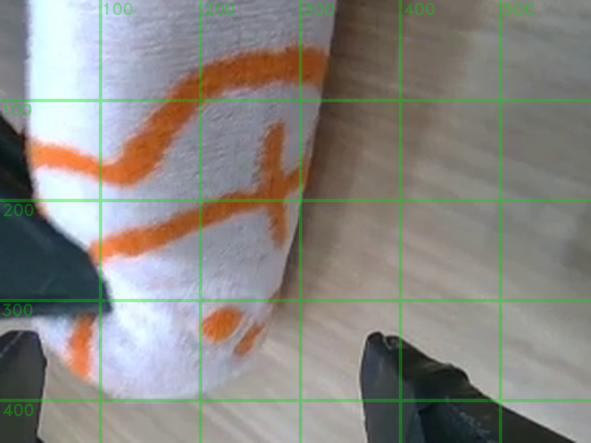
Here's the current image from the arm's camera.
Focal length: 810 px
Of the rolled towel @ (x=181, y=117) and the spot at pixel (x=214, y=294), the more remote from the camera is the spot at pixel (x=214, y=294).
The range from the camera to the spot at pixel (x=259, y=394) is 251 mm.
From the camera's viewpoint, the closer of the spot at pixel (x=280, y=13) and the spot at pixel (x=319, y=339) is the spot at pixel (x=280, y=13).
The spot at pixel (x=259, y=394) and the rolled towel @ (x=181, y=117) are 122 mm apart.
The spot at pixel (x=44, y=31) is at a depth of 147 mm.
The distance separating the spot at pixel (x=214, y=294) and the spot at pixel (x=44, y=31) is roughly 72 mm.
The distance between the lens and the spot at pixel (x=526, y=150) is 156 mm.
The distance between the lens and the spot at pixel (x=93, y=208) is 169 mm.
